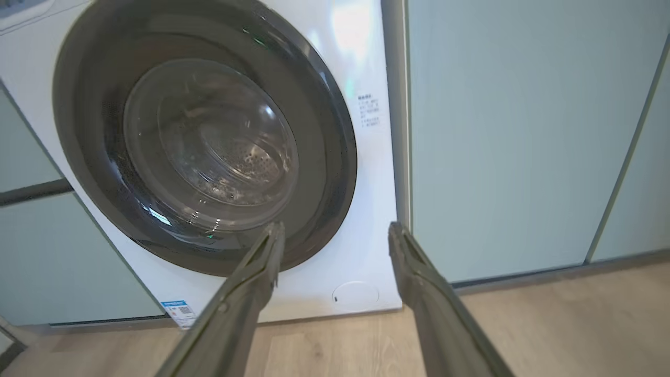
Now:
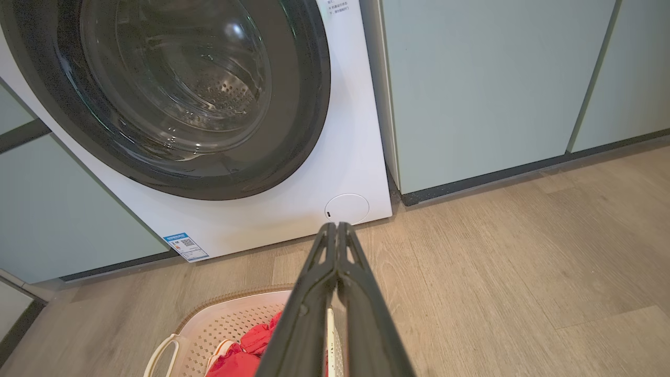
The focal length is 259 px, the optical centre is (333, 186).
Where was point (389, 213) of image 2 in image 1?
[398, 304]
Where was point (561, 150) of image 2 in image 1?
[580, 258]
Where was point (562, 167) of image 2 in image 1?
[581, 271]
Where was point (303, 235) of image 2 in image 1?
[306, 317]
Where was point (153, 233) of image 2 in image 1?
[152, 297]
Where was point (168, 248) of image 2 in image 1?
[164, 312]
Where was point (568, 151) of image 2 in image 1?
[587, 259]
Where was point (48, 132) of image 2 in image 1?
[71, 190]
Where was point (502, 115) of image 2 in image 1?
[522, 221]
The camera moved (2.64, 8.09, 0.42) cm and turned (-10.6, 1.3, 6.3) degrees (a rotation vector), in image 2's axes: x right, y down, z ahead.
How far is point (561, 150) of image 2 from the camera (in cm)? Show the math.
In image 1: (580, 258)
Lens distortion: too large to triangulate
Depth by eye ≈ 61.7 cm
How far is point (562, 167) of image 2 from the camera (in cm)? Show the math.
In image 1: (581, 271)
Lens distortion: too large to triangulate
Depth by eye ≈ 68.8 cm
